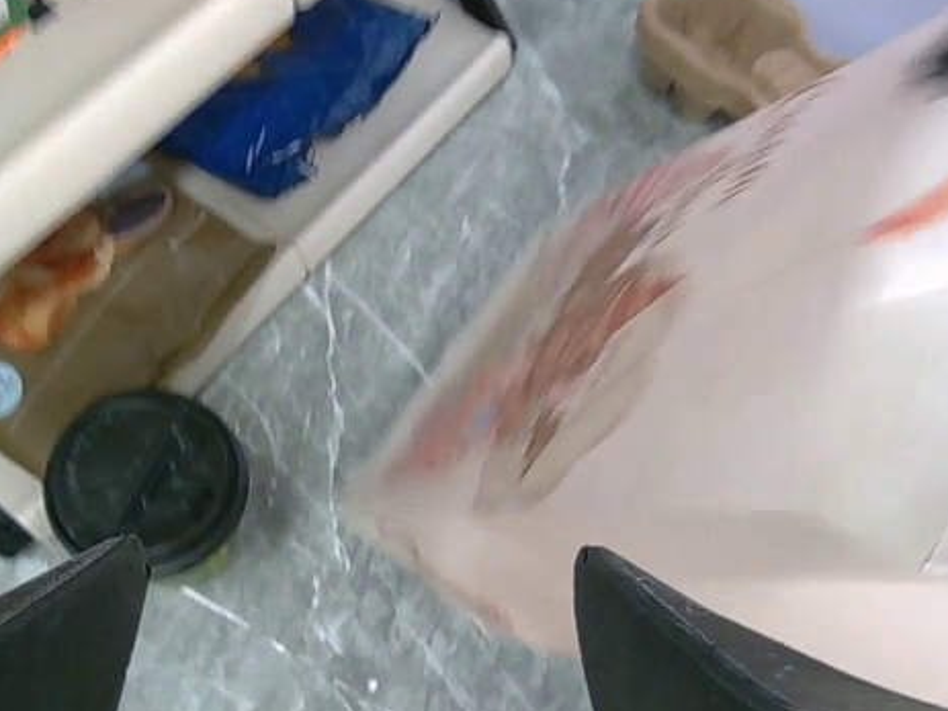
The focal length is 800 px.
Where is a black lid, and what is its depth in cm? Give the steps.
Pixel: (148, 466)
Edges: (53, 452), (244, 505)
Span in the image = sqrt((244 - 53)**2 + (505 - 452)**2) = 198 px
Actual span ~ 8.8 cm
Distance from the camera = focal length * actual span / span in the image = 800 * 8.8 / 198 = 35.6 cm
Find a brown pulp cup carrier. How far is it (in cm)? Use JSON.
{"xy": [725, 42], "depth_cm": 58.8}
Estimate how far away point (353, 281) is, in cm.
52.6
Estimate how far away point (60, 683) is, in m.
0.114
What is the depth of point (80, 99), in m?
0.279
